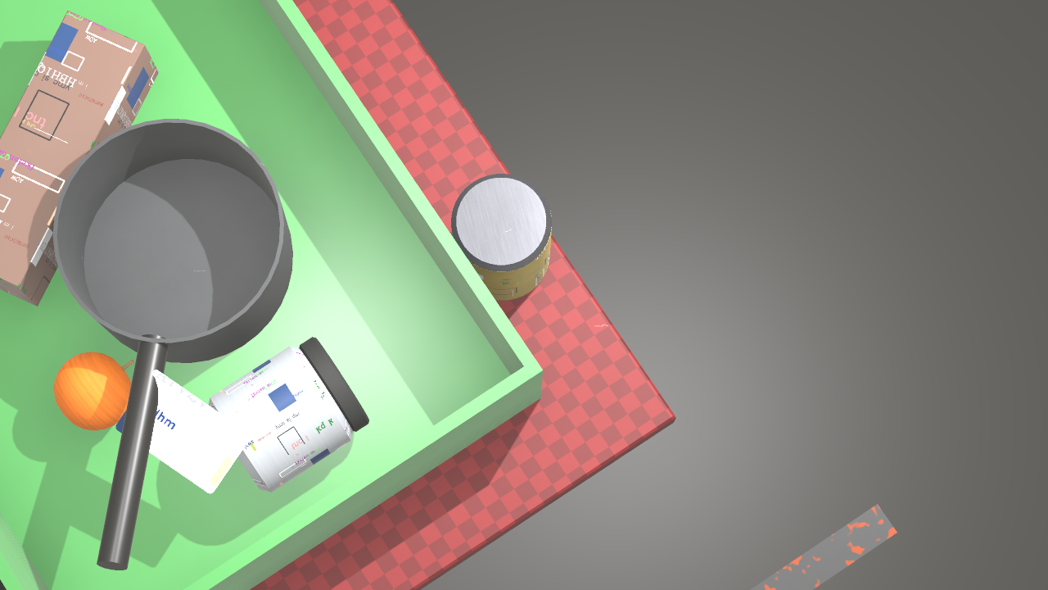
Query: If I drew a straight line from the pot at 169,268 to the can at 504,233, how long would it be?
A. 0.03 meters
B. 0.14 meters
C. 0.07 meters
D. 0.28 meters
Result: D
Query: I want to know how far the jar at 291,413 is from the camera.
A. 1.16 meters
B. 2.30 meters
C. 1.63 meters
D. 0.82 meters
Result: C
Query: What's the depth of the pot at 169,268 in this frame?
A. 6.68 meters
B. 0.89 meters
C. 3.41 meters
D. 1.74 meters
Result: D
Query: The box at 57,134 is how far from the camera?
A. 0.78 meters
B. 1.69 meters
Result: B
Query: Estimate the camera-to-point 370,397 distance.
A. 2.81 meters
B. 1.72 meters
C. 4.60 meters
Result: B
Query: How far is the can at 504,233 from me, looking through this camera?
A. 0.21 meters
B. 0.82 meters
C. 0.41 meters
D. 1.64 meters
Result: D
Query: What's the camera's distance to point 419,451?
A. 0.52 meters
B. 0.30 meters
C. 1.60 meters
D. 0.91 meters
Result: C
